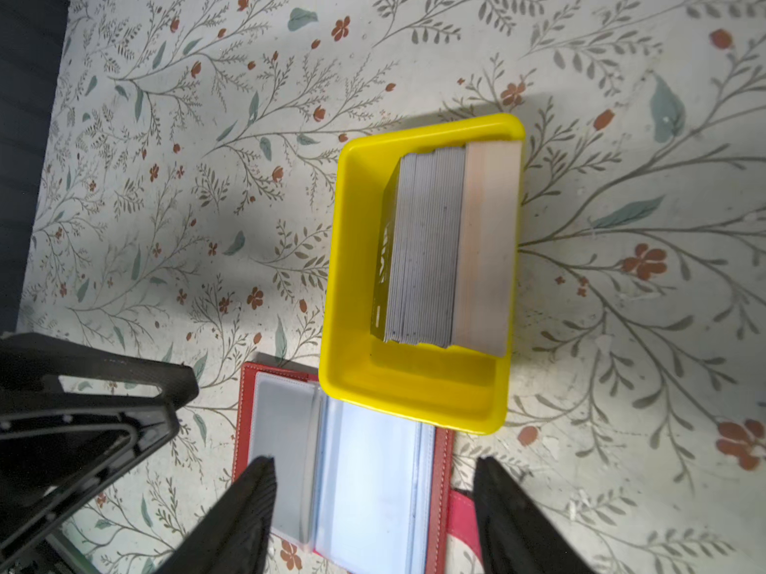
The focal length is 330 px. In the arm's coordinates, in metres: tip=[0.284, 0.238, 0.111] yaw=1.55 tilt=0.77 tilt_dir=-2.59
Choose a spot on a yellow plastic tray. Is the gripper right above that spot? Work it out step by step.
Yellow plastic tray: at (429, 384)
Going straight down, the gripper lands at: (436, 427)
Error right in the picture ≈ -0.011 m
Error up in the picture ≈ 0.014 m
Picture right, in the arm's axes = (cos(yaw), sin(yaw)) = (cos(1.55), sin(1.55)) = (0.021, 1.000)
Picture up, in the arm's axes = (-sin(yaw), cos(yaw)) = (-1.000, 0.021)
Move = error right × picture right + error up × picture up = -0.011 × (0.021, 1.000) + 0.014 × (-1.000, 0.021) = (-0.014, -0.011) m
Goal = tip + move = (0.284, 0.238) + (-0.014, -0.011) = (0.270, 0.227) m
Length of the move = √((-0.014)² + (-0.011)²) = 0.018 m
Lined up (within 0.02 m)? 0.018 < 0.02, so yes
